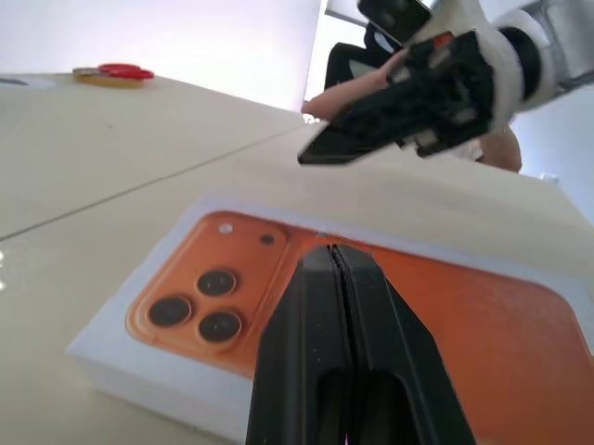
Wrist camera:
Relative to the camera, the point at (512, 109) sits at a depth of 19.7 cm.
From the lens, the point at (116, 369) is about 11.8 cm away.
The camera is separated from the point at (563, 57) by 20.5 cm.
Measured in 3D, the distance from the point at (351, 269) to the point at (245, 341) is 6.4 cm.
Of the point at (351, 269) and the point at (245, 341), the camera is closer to the point at (351, 269).
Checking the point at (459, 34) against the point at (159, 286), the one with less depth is the point at (159, 286).
